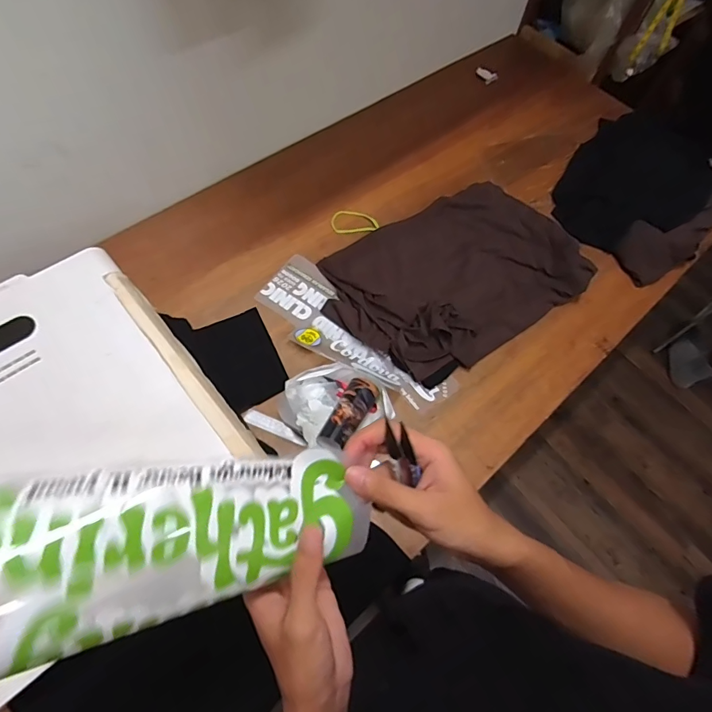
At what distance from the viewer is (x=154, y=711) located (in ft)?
2.055

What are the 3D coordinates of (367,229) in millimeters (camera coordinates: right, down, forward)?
(27, -294, 1008)

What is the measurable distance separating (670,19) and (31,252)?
5.706ft

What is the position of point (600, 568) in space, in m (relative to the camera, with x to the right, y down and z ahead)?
(0.854, 0.740, 1.506)

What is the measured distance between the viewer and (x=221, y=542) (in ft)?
0.861

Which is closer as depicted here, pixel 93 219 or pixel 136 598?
pixel 136 598

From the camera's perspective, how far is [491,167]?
113.0cm

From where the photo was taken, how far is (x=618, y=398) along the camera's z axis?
178.5 cm

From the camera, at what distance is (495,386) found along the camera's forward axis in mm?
873

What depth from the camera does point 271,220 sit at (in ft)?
3.358

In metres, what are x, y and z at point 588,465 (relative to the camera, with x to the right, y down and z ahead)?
(0.892, 0.422, 1.658)

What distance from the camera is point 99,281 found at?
0.694m

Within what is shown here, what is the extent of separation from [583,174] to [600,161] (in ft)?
0.153

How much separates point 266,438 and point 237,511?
51.9cm

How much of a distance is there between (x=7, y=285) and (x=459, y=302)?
2.719 ft

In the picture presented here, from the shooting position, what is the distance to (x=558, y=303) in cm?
95.9

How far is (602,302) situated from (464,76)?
80.5cm

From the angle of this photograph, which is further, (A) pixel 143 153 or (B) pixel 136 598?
(A) pixel 143 153

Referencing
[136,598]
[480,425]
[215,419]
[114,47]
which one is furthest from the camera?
[114,47]

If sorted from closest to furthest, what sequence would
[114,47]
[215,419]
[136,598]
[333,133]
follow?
[136,598] < [215,419] < [114,47] < [333,133]

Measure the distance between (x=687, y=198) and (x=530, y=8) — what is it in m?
0.820

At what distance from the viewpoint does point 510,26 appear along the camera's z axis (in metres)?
1.394

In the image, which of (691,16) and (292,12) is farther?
(691,16)
